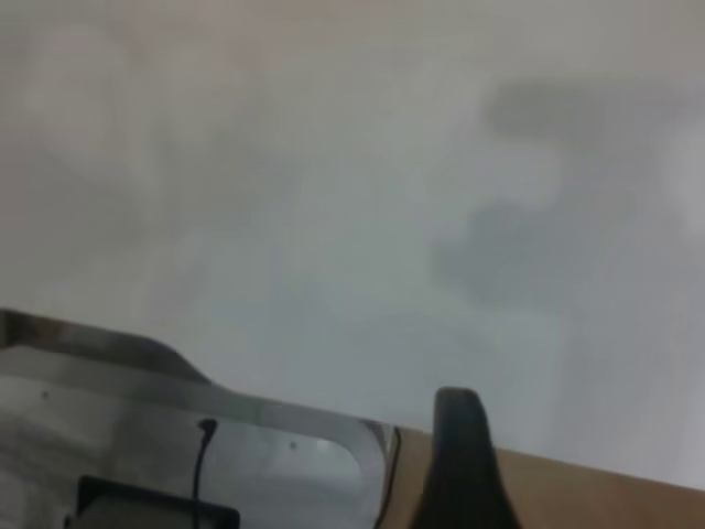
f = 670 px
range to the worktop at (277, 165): 0.392m
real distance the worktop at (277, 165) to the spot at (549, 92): 0.157m
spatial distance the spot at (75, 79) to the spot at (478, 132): 0.236m
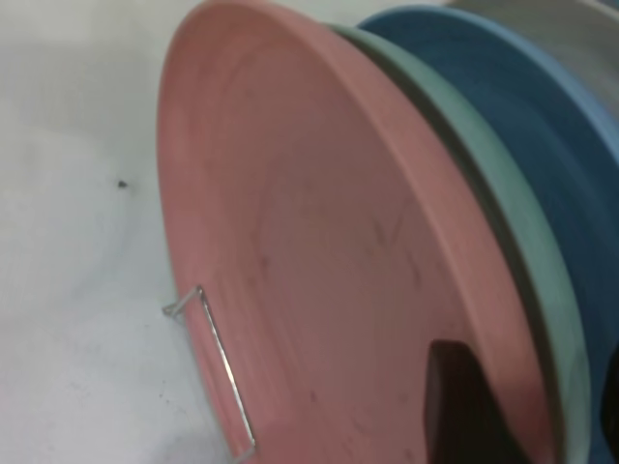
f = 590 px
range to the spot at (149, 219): 0.325m
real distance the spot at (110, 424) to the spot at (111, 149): 0.149m
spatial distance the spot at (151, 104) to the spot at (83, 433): 0.184m
